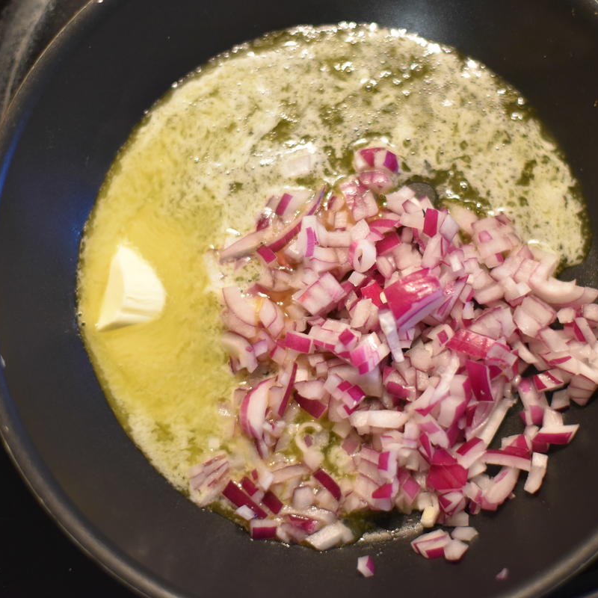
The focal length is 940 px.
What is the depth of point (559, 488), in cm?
33.6
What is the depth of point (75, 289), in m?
0.350
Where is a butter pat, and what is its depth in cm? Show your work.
Position in the image: (130, 292)
Edges: (122, 326), (137, 253)
Apparent span = √((137 - 122)² + (326 - 253)²) = 75 px
Physical span ≈ 2.7 cm
Distance from the camera = focal length × physical span / apparent span = 940 × 2.7 / 75 = 33.8 cm
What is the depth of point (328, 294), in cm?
33.6
